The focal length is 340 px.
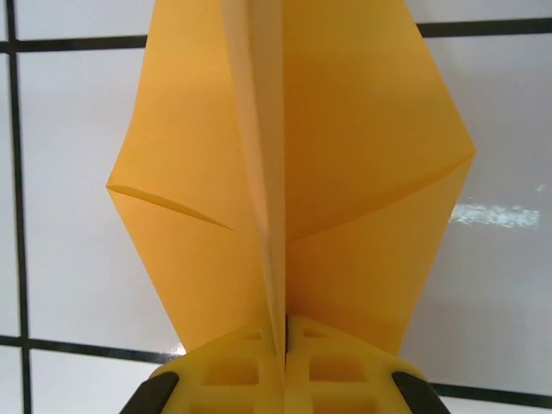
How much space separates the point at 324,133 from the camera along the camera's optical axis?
9.1cm

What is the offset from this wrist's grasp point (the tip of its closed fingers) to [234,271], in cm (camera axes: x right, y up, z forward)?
(-1.4, 1.7, 0.5)

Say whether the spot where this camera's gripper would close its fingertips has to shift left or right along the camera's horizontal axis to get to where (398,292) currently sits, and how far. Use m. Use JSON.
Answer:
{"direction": "right", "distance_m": 0.032}

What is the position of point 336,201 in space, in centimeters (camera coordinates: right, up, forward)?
(1.6, 0.2, 9.2)

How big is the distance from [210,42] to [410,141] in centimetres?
6.1

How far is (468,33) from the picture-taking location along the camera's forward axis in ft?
0.297

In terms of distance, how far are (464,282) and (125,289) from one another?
105 mm

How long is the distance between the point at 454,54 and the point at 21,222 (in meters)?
0.147

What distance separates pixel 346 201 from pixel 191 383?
0.057 m

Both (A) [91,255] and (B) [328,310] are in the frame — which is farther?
(A) [91,255]

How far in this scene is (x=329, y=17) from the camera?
8.9 cm

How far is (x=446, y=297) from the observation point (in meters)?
0.097

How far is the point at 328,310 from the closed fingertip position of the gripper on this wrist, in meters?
0.014

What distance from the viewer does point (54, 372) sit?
0.396ft

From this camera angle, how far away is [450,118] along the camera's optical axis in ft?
0.294

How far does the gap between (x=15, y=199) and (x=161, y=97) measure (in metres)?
0.067

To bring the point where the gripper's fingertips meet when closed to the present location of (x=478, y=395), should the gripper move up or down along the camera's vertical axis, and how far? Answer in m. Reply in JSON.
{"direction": "down", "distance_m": 0.019}

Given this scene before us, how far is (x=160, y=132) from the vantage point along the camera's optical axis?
0.320 ft

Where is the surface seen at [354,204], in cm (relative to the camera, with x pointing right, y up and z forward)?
(2.1, 0.2, 9.2)

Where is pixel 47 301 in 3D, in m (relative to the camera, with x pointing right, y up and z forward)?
(-0.080, -0.032, 0.119)

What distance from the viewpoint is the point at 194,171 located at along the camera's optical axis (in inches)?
3.84

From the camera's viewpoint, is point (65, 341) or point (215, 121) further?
point (65, 341)

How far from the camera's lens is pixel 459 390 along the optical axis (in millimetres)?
99
